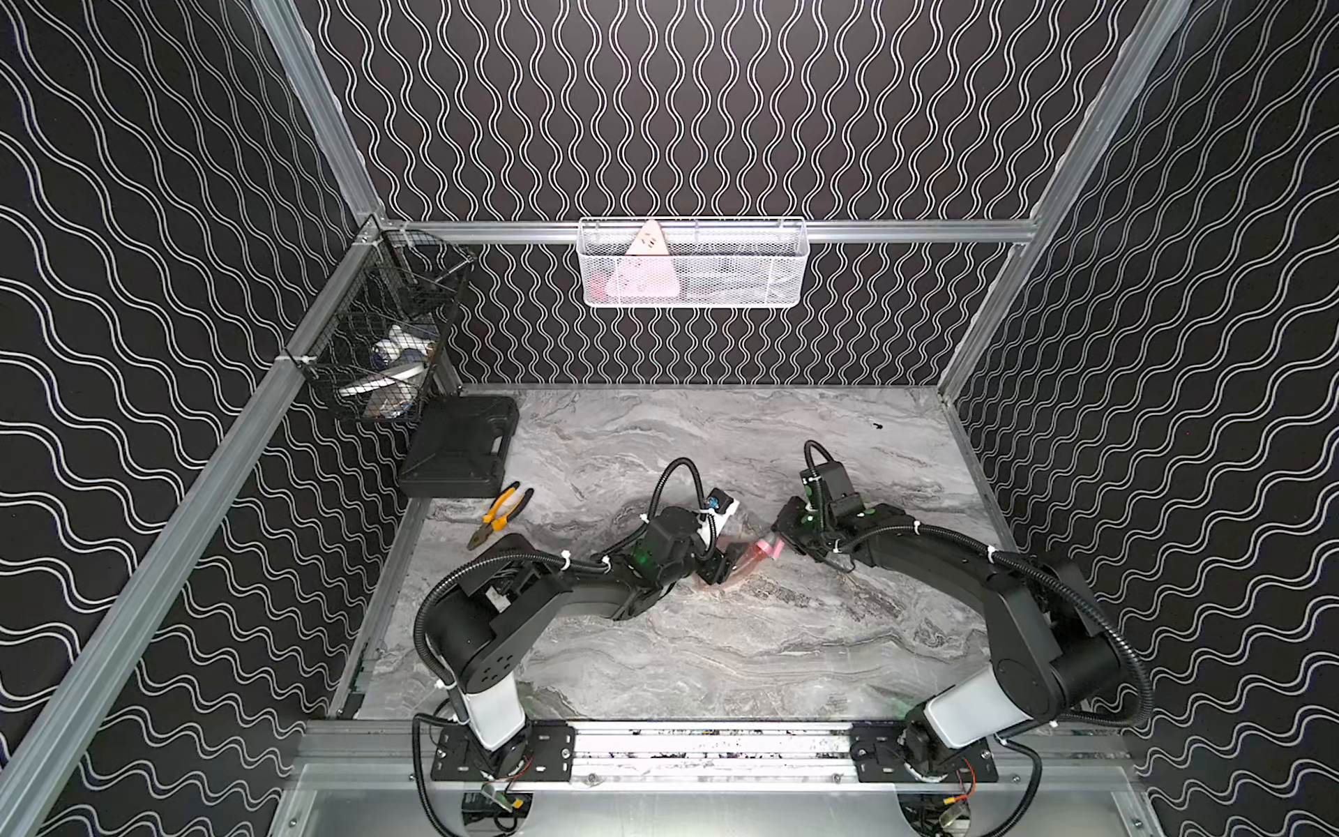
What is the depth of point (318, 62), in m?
0.763
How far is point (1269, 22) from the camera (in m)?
0.588
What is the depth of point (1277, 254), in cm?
56.4
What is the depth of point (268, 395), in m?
0.673
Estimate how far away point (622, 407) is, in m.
1.200
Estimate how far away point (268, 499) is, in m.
0.703
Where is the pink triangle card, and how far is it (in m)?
(644, 268), 0.916 m
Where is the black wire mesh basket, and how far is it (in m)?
(374, 356), 0.859 m
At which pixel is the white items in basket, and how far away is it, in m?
(401, 357), 0.881 m
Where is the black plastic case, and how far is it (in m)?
(460, 444), 1.058 m
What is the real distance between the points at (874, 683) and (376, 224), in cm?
114.3
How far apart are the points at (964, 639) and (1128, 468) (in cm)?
35.7
